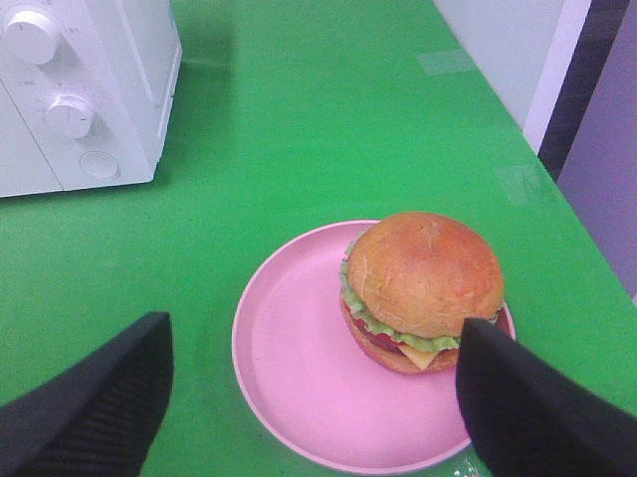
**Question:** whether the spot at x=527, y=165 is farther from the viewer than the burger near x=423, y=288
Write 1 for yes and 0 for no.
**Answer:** 1

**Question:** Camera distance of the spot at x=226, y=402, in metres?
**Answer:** 0.372 metres

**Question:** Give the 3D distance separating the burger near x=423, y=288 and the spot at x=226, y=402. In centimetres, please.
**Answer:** 17.5 centimetres

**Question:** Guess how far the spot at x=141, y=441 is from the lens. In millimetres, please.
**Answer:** 95 millimetres

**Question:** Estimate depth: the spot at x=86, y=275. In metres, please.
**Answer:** 0.467 metres

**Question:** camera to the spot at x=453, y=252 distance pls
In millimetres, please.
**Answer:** 317 millimetres

